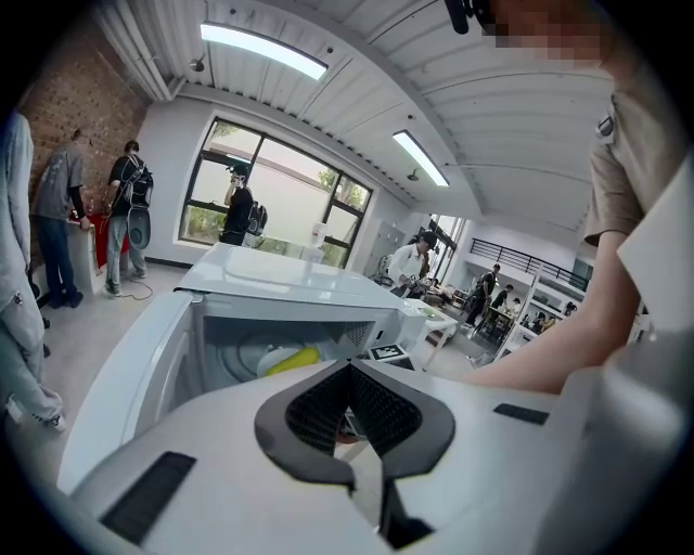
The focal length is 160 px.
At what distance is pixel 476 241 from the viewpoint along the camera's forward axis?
18.480 ft

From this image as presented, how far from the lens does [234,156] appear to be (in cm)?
206.1

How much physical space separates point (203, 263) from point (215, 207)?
10.336ft

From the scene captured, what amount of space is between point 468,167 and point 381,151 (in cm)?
145.5

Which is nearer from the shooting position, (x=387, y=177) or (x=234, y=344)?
(x=234, y=344)

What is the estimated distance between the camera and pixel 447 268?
231.68 inches

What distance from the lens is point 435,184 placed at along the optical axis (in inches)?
109.91

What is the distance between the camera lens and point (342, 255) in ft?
13.07

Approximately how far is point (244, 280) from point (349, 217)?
3741 millimetres

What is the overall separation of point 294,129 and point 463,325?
4.99 m

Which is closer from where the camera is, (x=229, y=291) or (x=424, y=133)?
(x=229, y=291)

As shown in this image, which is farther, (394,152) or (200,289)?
(394,152)

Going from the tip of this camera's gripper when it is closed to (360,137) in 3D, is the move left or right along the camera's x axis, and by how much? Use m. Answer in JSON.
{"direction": "right", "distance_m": 0.168}

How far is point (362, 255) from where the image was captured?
3578 millimetres

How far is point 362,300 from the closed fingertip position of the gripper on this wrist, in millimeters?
189

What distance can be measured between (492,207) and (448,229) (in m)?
3.18

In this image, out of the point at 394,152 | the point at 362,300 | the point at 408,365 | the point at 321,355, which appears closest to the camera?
the point at 408,365

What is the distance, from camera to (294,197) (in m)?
2.89

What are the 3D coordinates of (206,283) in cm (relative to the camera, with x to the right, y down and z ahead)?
(-16.6, 0.6, 15.5)

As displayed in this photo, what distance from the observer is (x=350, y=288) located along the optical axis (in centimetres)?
35.2

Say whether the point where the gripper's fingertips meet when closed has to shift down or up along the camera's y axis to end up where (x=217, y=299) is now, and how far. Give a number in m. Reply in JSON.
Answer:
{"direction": "up", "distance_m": 0.031}

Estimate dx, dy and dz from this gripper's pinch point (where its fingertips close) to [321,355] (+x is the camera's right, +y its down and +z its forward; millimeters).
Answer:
(-82, 149, 297)

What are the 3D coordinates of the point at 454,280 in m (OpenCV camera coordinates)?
(4.124, 0.065, 5.788)

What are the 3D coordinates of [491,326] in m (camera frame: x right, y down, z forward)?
(3.143, 1.071, 2.882)

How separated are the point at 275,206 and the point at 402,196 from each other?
292.9cm

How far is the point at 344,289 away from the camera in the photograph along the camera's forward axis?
32.7 cm

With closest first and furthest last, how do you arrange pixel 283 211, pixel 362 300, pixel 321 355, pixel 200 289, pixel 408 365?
pixel 200 289 → pixel 408 365 → pixel 362 300 → pixel 321 355 → pixel 283 211
